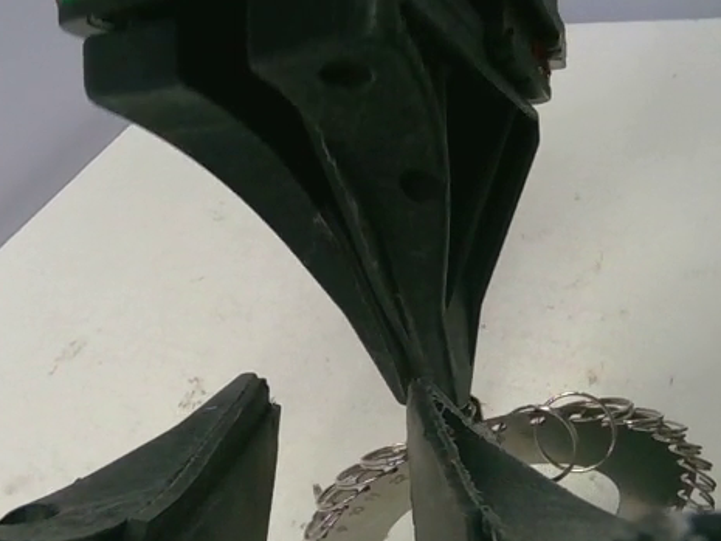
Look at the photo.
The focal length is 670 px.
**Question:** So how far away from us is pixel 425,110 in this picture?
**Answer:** Roughly 10.9 centimetres.

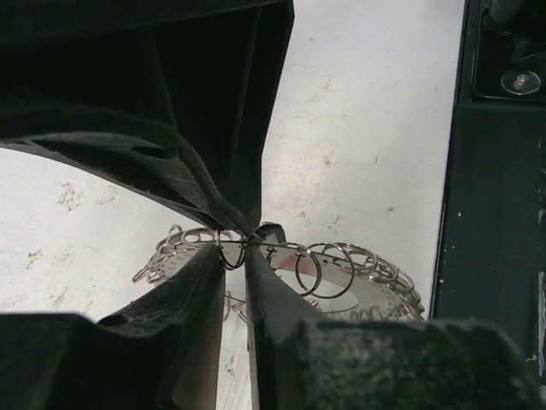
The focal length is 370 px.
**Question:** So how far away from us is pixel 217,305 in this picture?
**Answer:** Roughly 12.9 centimetres.

